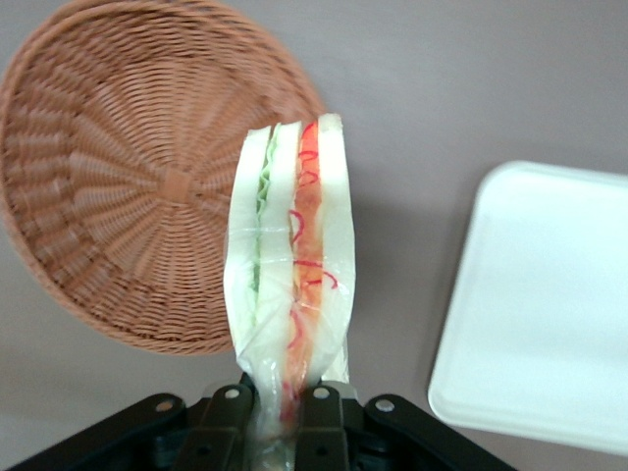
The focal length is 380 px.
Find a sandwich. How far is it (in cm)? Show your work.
Pixel: (289, 285)
Edge pixels: (225, 292), (353, 292)
Size in the image = 353 − 225 = 128 px
True size ≈ 4.7 cm
Distance from the camera = focal length × true size ÷ size in the image = 380 × 4.7 ÷ 128 = 14.0 cm
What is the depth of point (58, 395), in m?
0.43
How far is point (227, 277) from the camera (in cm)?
14.1
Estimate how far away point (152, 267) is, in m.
0.37
